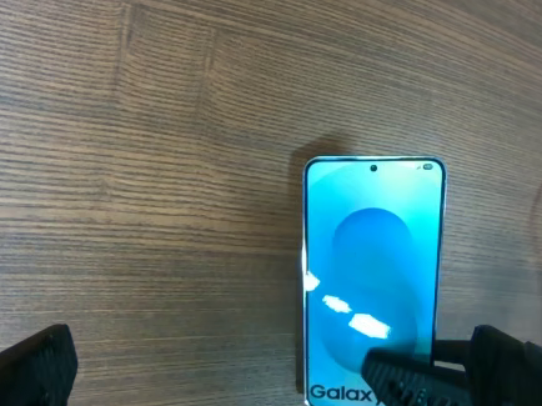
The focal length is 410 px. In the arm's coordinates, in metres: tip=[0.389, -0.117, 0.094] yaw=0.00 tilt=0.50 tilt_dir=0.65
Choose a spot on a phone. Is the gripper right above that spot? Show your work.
Phone: pixel (372, 196)
Where the gripper would land: (182, 240)
Offset right in the picture ≈ 0.086 m
Offset up in the picture ≈ 0.021 m
Picture right, in the arm's axes = (cos(yaw), sin(yaw)) = (cos(0.00), sin(0.00)) = (1.000, 0.000)
Picture up, in the arm's axes = (-sin(yaw), cos(yaw)) = (0.000, 1.000)
Move = offset right * picture right + offset up * picture up = 0.086 * (1.000, 0.000) + 0.021 * (0.000, 1.000) = (0.086, 0.021) m
Target = tip + move = (0.389, -0.117) + (0.086, 0.021) = (0.475, -0.096) m
Distance to move = sqrt(0.086^2 + 0.021^2) = 0.089 m
Lined up (within 0.02 m)? 0.089 >= 0.02, so no
